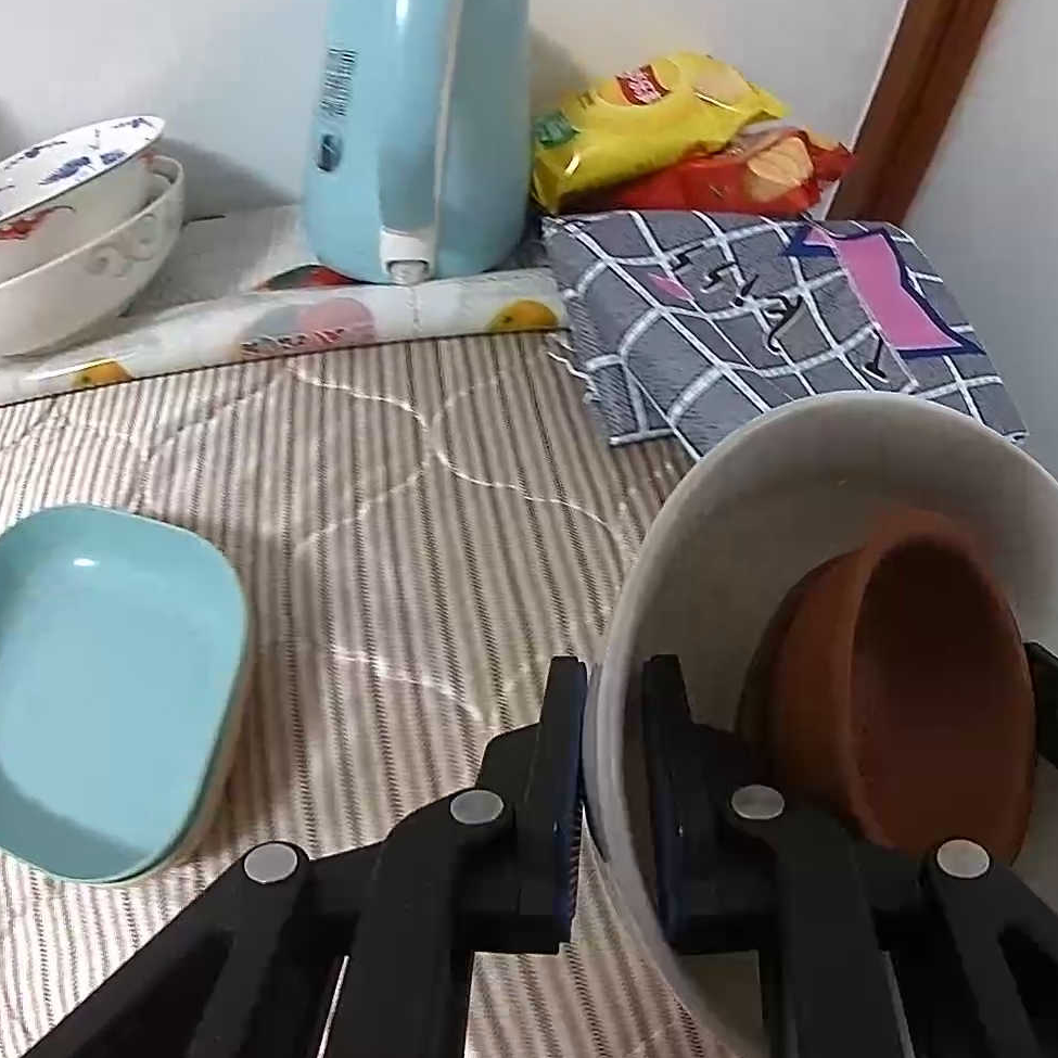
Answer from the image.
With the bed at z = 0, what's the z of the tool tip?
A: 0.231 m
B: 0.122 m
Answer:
B
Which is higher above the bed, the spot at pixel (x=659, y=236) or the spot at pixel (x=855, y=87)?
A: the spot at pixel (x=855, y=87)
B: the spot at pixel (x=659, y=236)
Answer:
A
